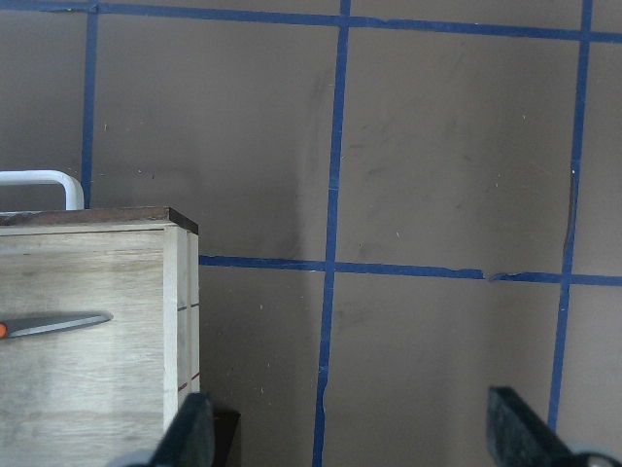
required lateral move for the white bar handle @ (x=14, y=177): left
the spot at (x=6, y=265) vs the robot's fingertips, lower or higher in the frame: higher
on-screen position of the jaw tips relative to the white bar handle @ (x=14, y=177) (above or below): below
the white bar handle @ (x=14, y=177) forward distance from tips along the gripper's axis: 16.4cm
